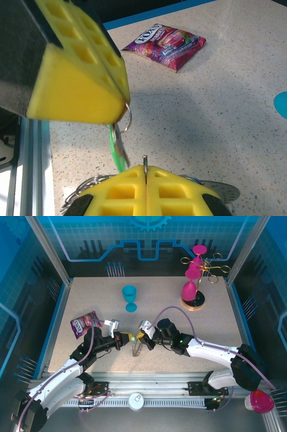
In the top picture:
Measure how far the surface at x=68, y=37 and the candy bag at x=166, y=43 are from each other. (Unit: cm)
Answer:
36.3
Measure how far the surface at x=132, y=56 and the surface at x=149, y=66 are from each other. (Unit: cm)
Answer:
5.5
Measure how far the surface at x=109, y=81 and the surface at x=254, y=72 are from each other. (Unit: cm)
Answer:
38.1
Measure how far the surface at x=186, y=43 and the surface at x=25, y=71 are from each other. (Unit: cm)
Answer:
38.5
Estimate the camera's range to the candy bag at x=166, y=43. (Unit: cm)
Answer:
40.4
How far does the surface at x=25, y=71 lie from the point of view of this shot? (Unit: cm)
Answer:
6.6
